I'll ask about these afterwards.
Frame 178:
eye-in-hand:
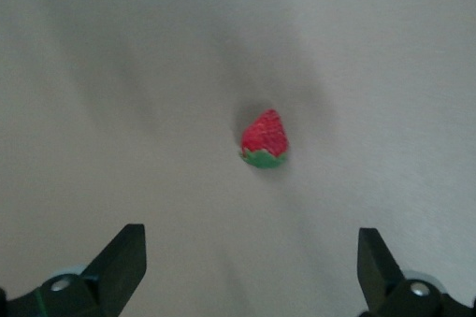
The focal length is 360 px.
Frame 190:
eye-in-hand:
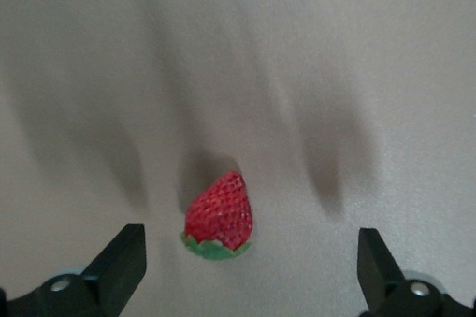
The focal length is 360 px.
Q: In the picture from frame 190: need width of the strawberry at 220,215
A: 2.9 centimeters
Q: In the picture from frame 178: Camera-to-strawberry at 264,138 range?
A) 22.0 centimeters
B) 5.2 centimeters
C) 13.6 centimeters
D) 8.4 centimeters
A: A) 22.0 centimeters
